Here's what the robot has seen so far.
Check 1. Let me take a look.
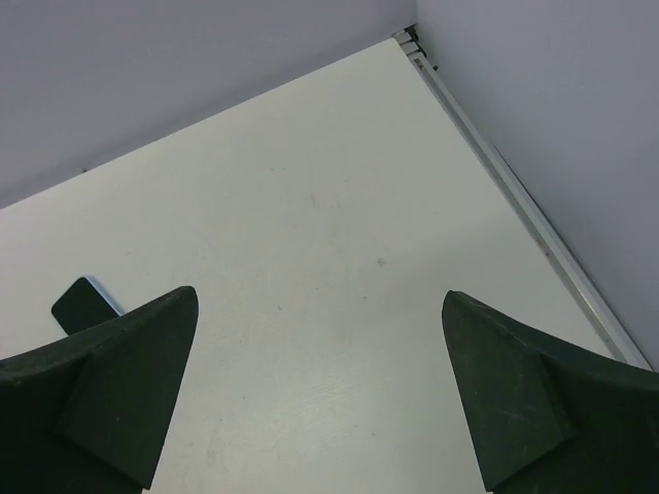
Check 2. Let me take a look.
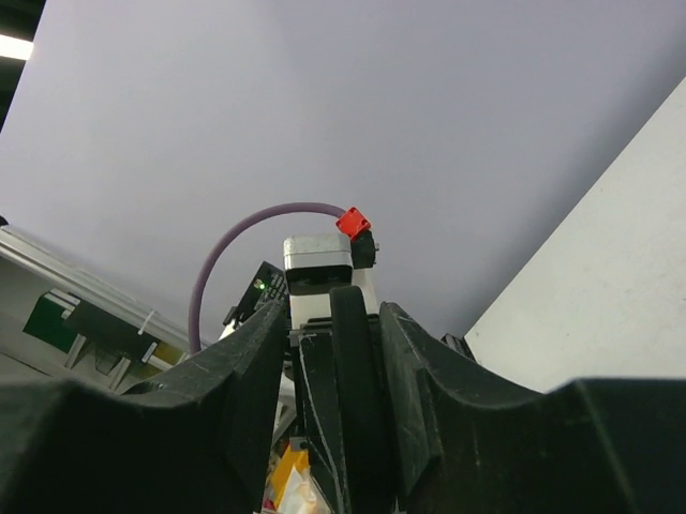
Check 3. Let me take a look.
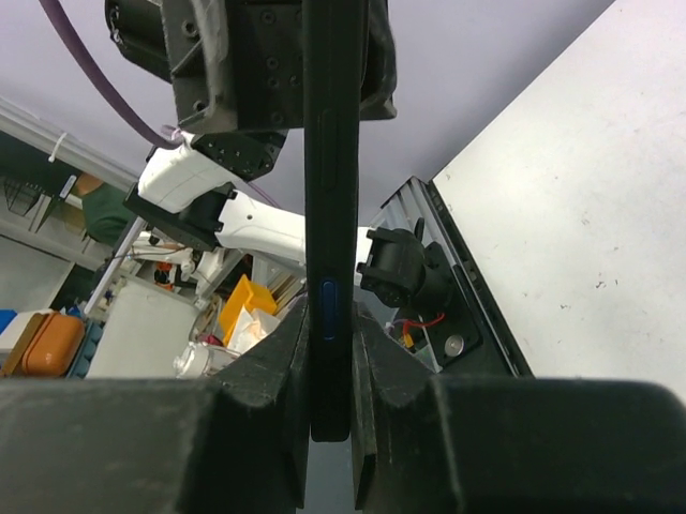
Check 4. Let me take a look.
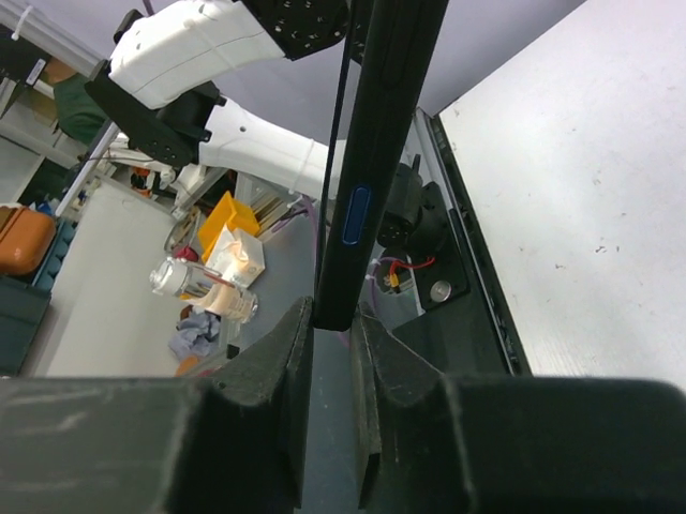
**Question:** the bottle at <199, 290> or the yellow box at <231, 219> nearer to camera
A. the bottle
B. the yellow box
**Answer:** A

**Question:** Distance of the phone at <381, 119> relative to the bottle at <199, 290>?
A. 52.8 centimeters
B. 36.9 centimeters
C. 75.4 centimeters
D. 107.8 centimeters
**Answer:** C

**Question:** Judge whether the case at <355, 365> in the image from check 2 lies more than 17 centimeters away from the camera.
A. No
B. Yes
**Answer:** A

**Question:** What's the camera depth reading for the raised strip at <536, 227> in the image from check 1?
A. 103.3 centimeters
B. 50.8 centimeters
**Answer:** B

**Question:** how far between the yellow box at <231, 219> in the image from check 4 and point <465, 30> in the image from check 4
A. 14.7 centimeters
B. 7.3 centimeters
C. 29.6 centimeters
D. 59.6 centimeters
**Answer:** D

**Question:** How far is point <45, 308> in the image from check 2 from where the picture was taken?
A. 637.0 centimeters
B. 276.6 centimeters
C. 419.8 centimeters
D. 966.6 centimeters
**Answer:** B

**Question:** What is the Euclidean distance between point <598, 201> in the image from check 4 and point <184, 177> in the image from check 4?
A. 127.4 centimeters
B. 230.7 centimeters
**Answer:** A

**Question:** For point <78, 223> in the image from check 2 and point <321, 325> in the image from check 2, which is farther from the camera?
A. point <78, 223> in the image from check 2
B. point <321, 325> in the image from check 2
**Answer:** A

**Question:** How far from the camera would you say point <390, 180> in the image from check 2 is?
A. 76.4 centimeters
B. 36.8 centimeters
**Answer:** A

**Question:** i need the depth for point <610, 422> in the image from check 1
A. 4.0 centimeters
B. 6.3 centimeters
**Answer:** B

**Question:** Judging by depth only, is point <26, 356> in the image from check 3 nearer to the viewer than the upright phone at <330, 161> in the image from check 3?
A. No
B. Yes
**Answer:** A

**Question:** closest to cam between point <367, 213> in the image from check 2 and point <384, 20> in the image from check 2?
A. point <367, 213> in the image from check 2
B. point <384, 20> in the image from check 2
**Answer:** B

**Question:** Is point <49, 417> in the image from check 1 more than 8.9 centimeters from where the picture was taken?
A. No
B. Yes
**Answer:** A

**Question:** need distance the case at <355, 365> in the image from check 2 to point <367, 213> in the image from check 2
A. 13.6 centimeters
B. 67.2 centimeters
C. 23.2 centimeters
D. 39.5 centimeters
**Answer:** B

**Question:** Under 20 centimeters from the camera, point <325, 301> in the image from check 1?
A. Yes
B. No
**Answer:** B

